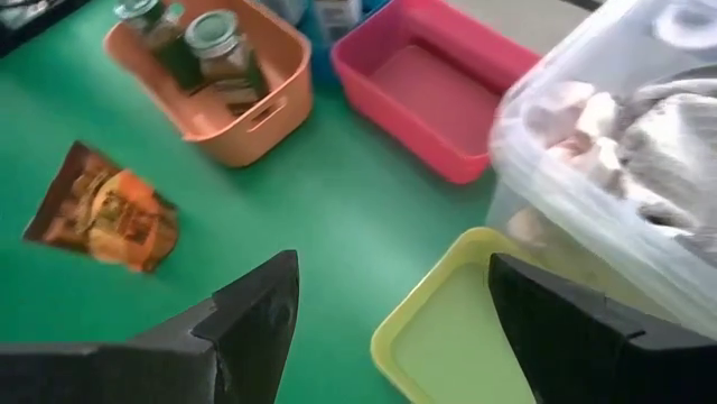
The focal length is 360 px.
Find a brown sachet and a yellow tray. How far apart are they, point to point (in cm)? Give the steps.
Brown sachet: at (105, 218), depth ≈ 28.9 cm
Yellow tray: at (441, 351), depth ≈ 29.8 cm
Difference across the image ≈ 29.3 cm
Depth difference = 29.8 - 28.9 = 0.9 cm
Total distance = √(difference across the image² + depth difference²) = √(29.3² + 0.9²) = 29.3 cm
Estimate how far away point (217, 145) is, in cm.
32.8
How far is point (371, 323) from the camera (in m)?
0.315
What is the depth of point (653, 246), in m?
0.160
